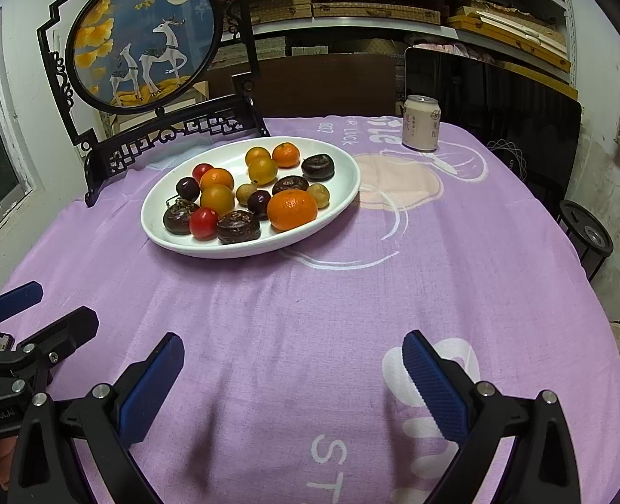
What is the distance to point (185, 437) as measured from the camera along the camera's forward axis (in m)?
0.125

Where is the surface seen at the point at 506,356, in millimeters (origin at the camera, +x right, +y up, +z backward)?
(147, -75, -144)

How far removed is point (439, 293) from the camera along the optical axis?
19.5 cm

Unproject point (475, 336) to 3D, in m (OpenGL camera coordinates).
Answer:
(0.124, -0.061, -0.161)

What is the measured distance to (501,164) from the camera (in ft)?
1.158

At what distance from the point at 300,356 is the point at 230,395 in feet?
0.179

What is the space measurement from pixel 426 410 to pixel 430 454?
30 mm

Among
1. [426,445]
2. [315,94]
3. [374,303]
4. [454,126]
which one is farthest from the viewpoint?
[315,94]

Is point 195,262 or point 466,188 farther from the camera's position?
point 466,188

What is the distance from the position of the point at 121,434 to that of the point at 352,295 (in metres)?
0.180

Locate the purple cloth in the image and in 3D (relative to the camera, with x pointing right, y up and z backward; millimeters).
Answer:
(342, 305), at (25, -40, -197)

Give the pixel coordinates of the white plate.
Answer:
(342, 193)

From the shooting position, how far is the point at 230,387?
15.3cm

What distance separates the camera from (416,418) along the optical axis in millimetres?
129

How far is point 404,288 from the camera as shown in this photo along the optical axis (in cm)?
20.3

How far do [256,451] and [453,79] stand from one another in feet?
10.218

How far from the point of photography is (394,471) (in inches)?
4.18

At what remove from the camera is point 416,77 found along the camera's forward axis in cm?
81.1

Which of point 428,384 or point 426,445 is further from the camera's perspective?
point 426,445
